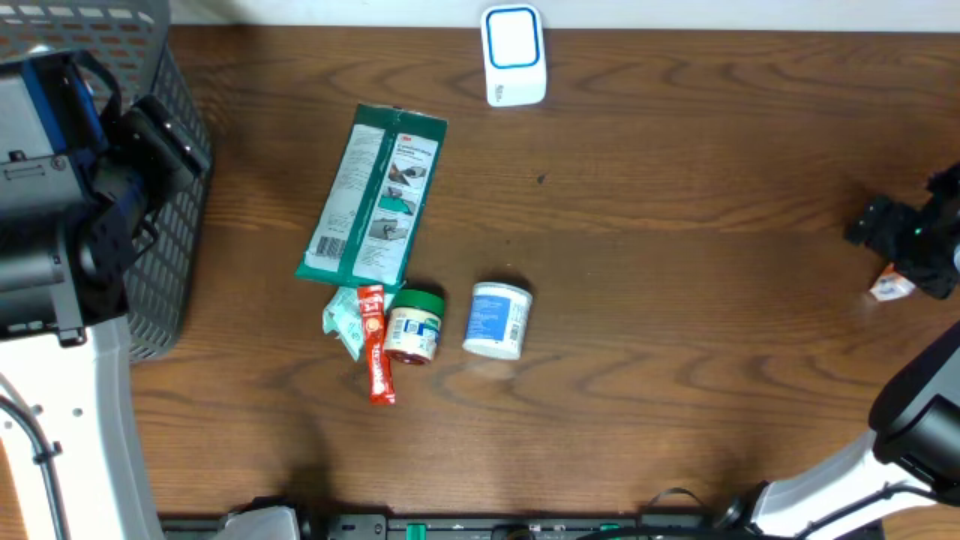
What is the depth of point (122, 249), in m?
0.39
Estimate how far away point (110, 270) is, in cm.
37.1
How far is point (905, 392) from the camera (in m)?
0.51
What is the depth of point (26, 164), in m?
0.37
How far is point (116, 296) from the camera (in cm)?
38.5
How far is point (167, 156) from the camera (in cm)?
50.8
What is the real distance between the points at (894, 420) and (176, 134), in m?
0.57
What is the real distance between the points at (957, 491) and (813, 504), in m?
0.13
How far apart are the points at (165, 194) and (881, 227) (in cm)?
76.6
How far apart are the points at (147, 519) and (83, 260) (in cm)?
15.3
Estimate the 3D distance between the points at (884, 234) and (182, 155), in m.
0.76
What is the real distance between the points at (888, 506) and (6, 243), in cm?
64.3
